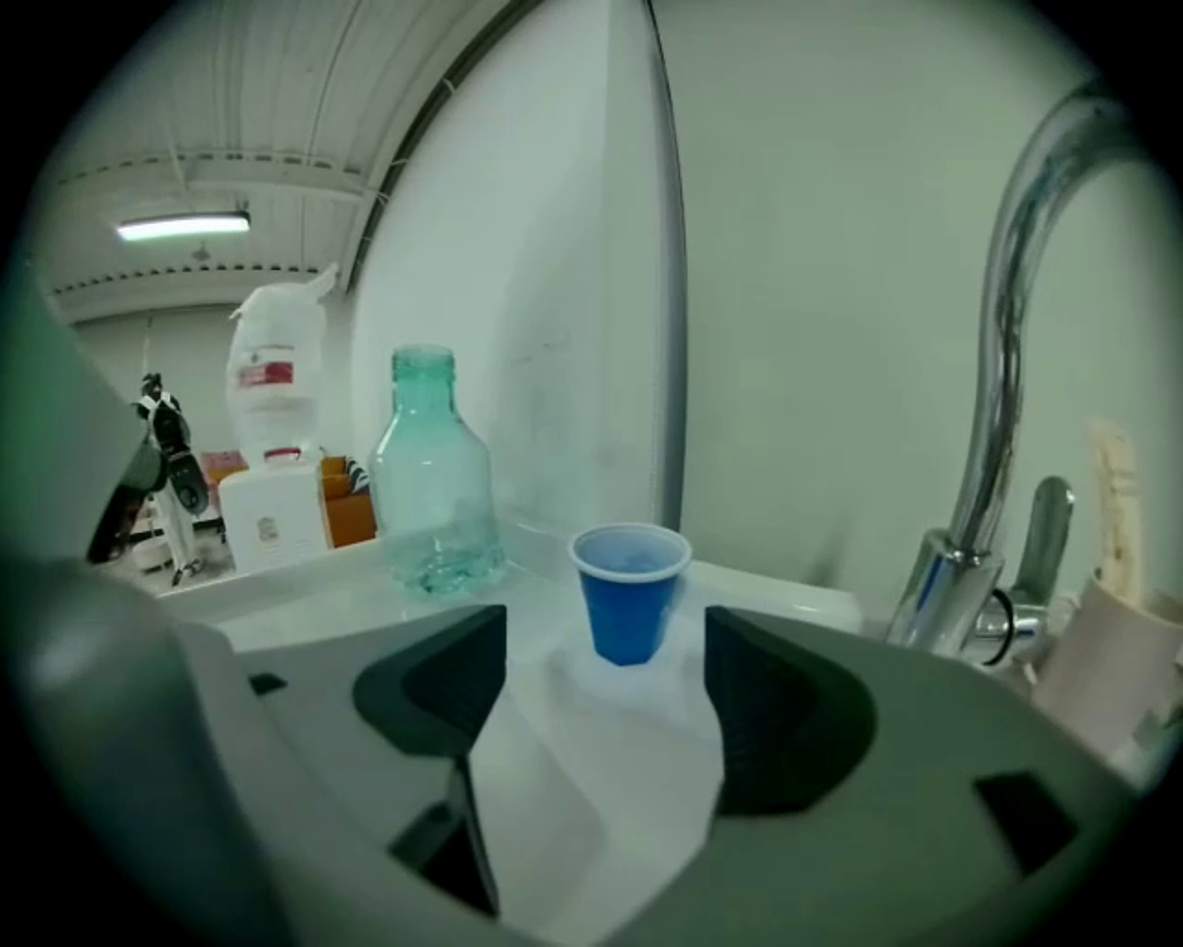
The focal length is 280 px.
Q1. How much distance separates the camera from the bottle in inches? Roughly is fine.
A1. 9in

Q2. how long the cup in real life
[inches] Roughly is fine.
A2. 3in

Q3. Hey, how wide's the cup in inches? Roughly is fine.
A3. 2in

